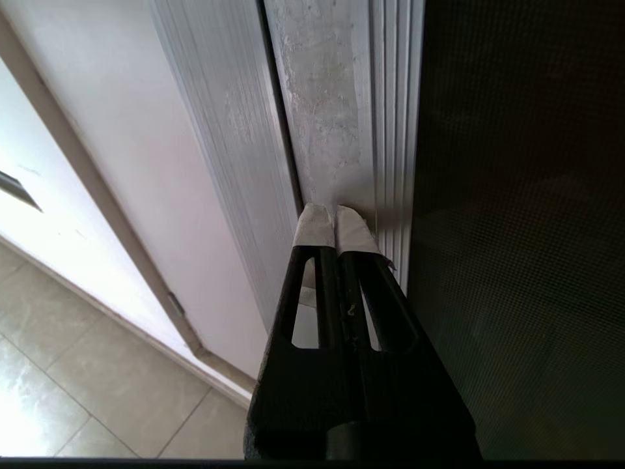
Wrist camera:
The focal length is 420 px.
[request] Find the distance between the point at (x=41, y=22) and the camera. Report lengths in feet. Just the number.
[reply] 1.7
[request] Find the distance between the point at (x=85, y=109) and the camera. Report lengths in feet. Just the number.
[reply] 2.0
[request] Identify whichever of the point at (x=122, y=166) and the point at (x=27, y=402) lies farther from the camera.
[reply] point at (x=27, y=402)
[request] Taking 2 ft as the threshold, is the point at (x=131, y=341) beyond it from the camera?
[reply] yes
[request] The point at (x=86, y=379): less than 12 ft from camera?
[reply] yes
